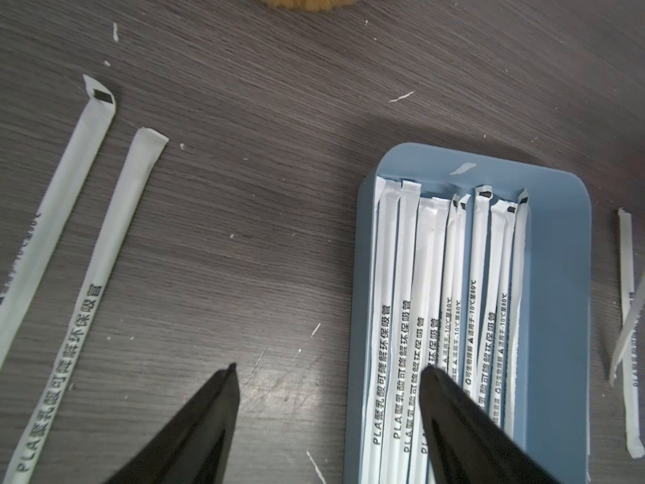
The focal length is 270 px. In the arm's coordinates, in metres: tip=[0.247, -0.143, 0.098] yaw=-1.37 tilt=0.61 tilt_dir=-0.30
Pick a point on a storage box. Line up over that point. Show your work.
Storage box: pixel (552, 400)
Where the gripper would land: (280, 324)
Offset right in the image ~ 0.227 m
Offset up in the image ~ -0.075 m
Image right, in the arm's axes = (cos(yaw), sin(yaw)) = (cos(-1.37), sin(-1.37)) = (0.199, -0.980)
Image up, in the arm's axes = (-sin(yaw), cos(yaw)) = (0.980, 0.199)
Move = offset right * image right + offset up * image up = 0.227 * (0.199, -0.980) + (-0.075) * (0.980, 0.199) = (-0.028, -0.237) m
Goal = tip + move = (0.247, -0.143) + (-0.028, -0.237) = (0.219, -0.380) m
Length of the move = sqrt((-0.028)**2 + (-0.237)**2) = 0.239 m
Already lined up (within 0.02 m)? 0.239 >= 0.02, so no
